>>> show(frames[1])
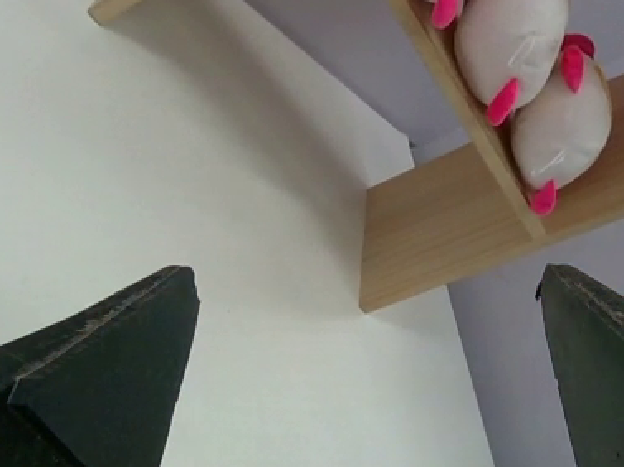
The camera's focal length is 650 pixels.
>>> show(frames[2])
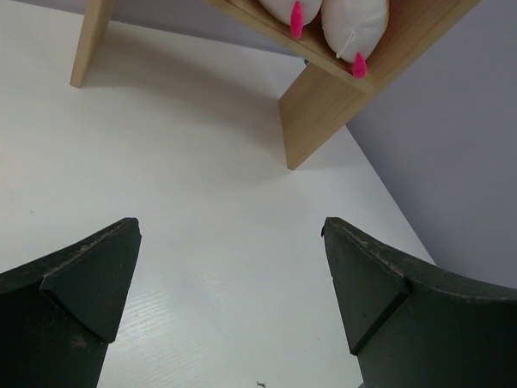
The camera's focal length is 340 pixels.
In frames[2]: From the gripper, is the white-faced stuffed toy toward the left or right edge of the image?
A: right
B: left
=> A
